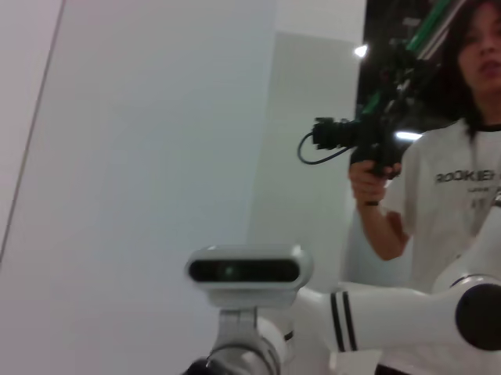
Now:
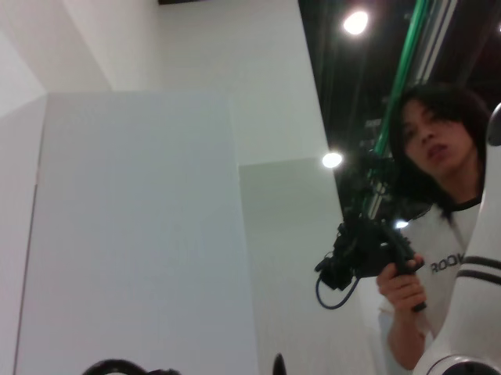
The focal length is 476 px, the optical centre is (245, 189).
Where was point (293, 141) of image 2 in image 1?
[331, 17]
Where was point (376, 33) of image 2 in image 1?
out of view
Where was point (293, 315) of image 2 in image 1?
[281, 189]
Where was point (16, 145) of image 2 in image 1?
out of view
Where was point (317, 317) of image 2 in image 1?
[303, 197]
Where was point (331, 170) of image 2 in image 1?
[358, 60]
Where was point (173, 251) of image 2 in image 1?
[194, 96]
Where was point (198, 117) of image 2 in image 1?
out of view
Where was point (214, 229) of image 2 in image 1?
[240, 85]
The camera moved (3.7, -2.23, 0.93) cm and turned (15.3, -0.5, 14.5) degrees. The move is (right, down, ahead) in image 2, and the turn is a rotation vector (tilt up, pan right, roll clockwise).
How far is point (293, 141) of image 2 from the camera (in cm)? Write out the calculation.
Match in image 1: (331, 17)
Lens distortion: small
Corrected for the turn = (331, 17) rotated by (-15.3, 0.5, -14.5) degrees = (302, 134)
Disparity in x = 302 - 293 = 9 px, too small to triangulate
Estimated depth ~ 205.0 cm
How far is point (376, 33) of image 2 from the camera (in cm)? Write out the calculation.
Match in image 1: out of view, so can't triangulate
Estimated depth ~ 405.7 cm
